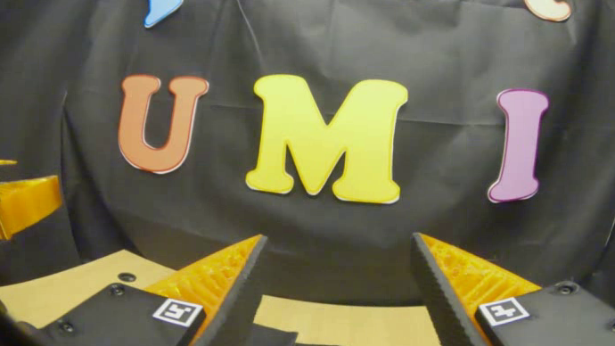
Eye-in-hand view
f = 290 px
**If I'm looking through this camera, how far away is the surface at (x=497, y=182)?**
21.9 inches

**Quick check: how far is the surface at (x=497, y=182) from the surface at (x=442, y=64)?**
13.5 inches

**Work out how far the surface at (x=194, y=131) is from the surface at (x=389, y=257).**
22.9 inches

